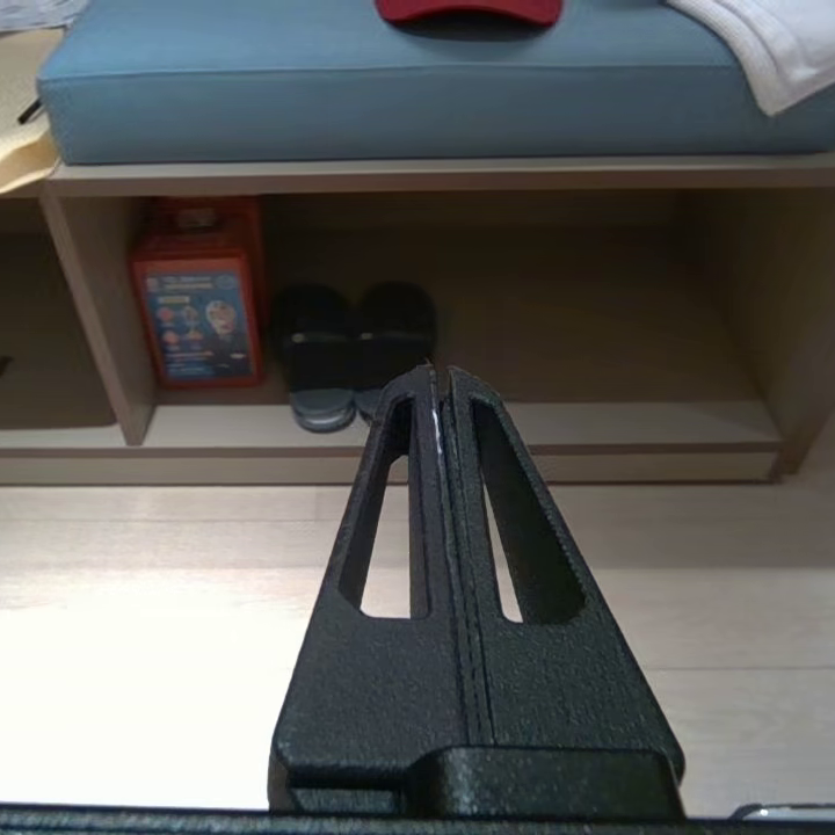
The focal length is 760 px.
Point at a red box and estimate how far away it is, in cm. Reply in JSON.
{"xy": [191, 264], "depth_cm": 86.7}
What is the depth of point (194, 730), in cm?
74.8
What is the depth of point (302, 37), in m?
0.649
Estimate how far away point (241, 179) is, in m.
0.678
